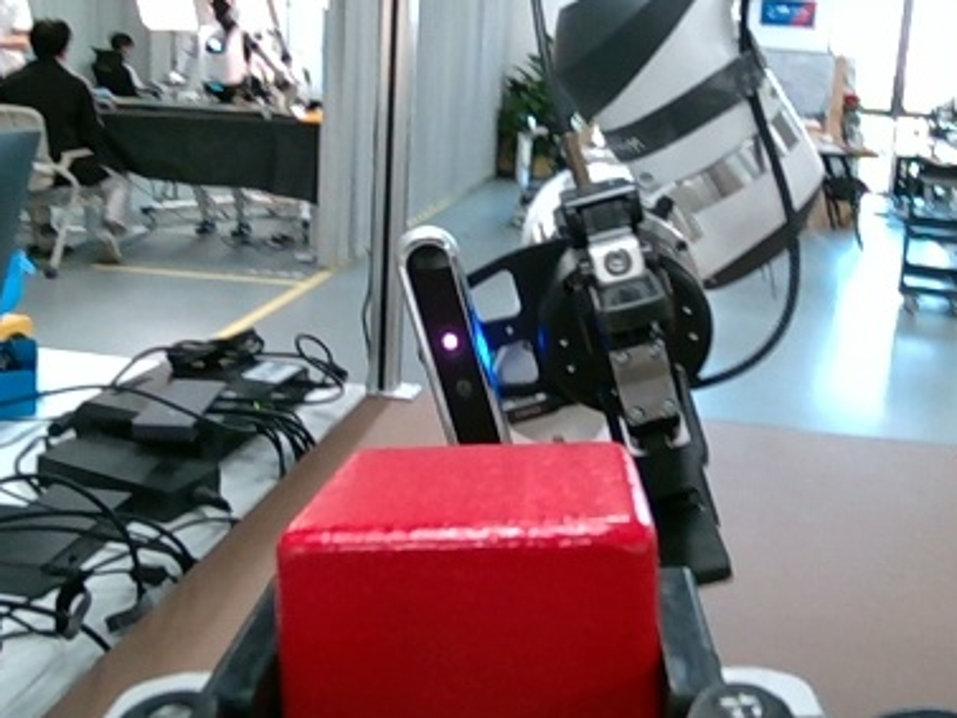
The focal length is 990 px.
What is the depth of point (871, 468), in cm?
126.8
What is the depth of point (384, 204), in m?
1.462
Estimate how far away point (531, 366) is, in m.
0.430
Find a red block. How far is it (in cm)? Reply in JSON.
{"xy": [468, 587], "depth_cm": 12.7}
